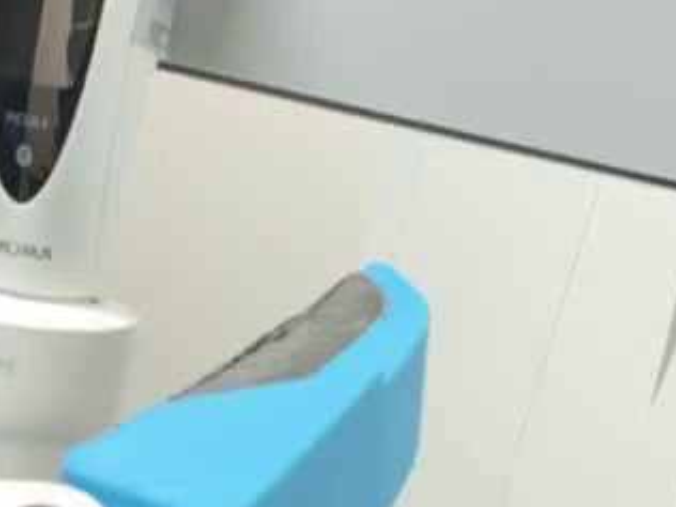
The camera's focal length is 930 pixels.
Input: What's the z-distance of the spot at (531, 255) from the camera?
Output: 339 millimeters
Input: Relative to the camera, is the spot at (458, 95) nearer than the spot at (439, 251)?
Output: Yes
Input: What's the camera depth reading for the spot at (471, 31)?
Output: 180 millimeters
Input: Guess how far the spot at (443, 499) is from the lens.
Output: 369 millimeters
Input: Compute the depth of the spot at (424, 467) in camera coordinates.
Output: 385 millimeters
